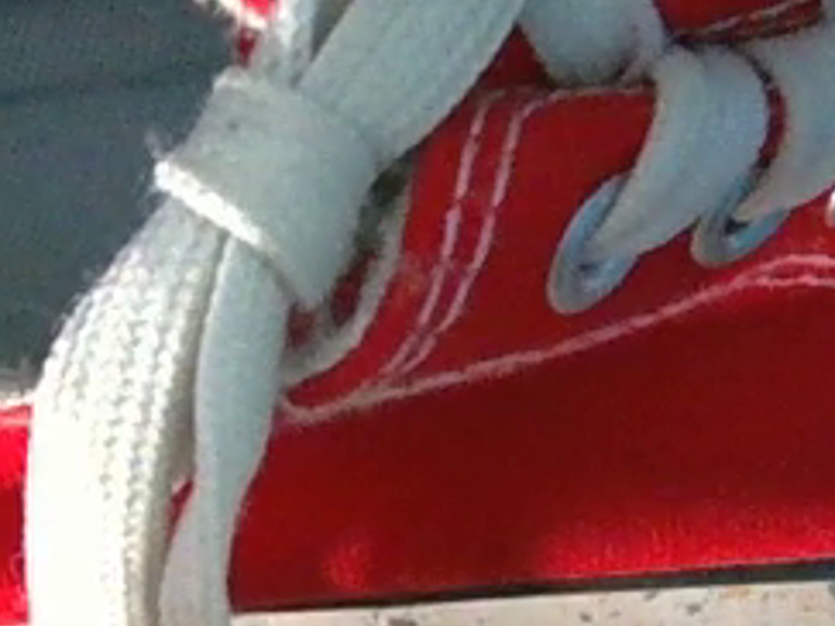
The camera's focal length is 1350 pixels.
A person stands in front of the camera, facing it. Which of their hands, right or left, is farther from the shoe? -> Right.
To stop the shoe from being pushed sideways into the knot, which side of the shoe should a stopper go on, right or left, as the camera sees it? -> Left.
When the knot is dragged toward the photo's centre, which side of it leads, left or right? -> Right.
